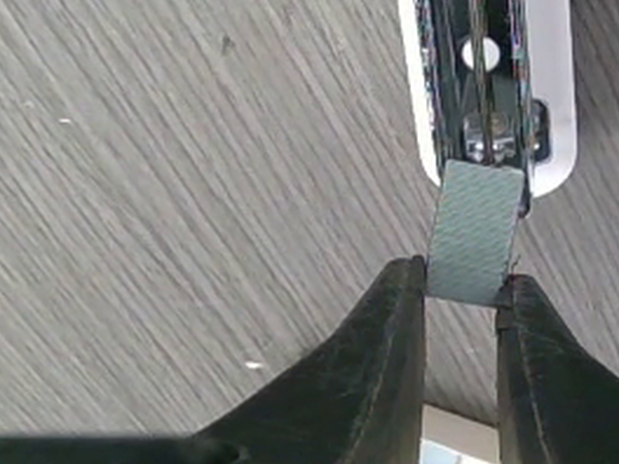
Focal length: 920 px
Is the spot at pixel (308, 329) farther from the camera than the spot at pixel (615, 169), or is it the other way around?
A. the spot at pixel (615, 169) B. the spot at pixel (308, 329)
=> B
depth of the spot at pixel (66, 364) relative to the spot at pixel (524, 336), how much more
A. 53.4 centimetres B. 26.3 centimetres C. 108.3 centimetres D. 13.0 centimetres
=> D
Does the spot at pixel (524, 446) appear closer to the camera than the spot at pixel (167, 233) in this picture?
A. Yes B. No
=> A
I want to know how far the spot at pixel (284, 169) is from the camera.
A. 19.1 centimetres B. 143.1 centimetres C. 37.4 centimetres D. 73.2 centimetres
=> A
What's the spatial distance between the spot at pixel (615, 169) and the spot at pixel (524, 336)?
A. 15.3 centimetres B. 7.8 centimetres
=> B
